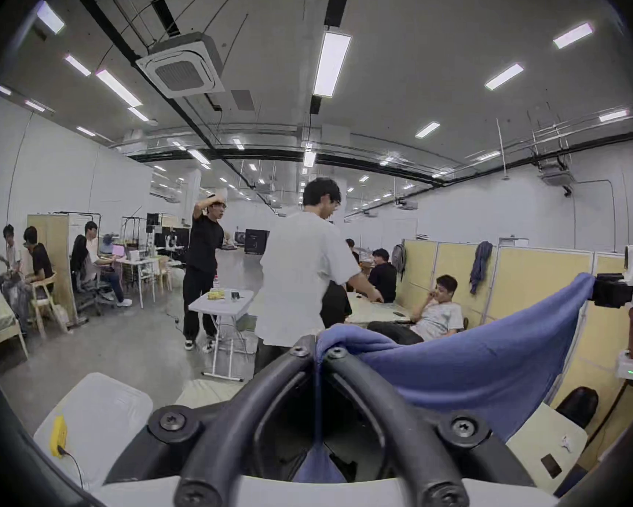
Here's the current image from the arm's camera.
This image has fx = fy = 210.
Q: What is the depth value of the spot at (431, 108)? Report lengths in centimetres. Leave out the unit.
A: 437.7
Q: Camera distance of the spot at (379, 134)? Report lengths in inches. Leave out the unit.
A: 256.8
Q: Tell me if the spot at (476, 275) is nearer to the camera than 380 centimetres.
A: yes
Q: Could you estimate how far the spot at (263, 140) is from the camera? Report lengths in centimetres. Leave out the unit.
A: 581.4
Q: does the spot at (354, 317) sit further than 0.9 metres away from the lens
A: yes
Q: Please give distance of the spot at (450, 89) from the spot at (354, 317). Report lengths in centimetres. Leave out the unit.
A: 563.6
